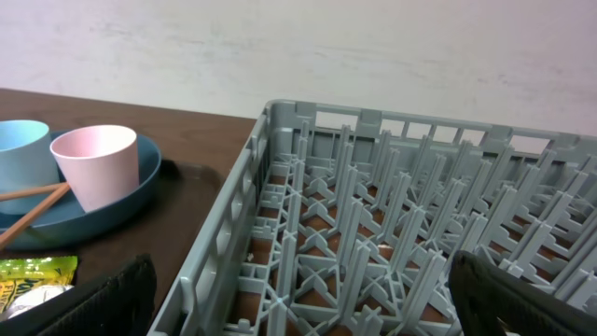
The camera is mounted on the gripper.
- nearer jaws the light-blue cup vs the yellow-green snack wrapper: the yellow-green snack wrapper
